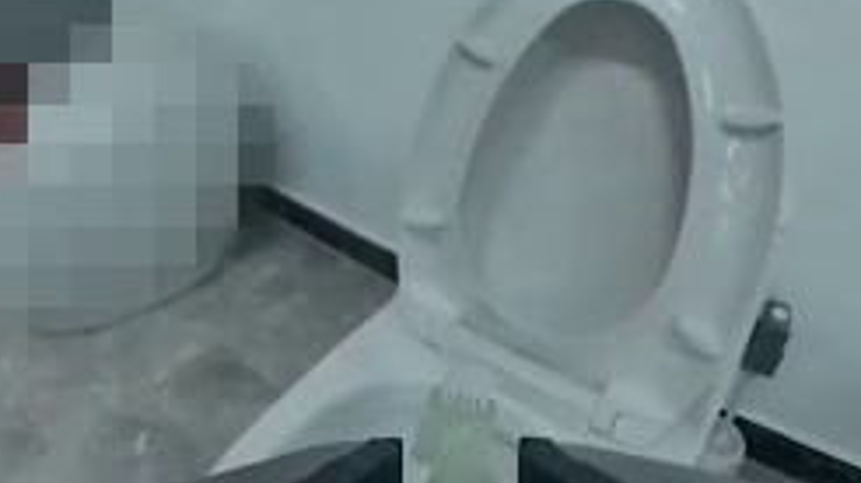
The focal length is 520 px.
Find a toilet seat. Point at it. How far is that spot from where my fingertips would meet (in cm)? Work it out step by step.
Where the fingertips would meet: pixel (428, 427), depth ≈ 10.7 cm
Toilet seat: pixel (593, 197), depth ≈ 50.1 cm
Ahead = object depth - fingertip depth = 50.1 - 10.7 = 39.4 cm
Right of the fingertips ≈ 13.5 cm
Down from the fingertips ≈ -3.6 cm
Total distance = √(ahead² + right² + down²) = √(39.4² + 13.5² + (-3.6)²) = 41.8 cm
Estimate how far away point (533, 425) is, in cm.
49.1
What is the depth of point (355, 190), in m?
1.204
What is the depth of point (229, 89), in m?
1.061
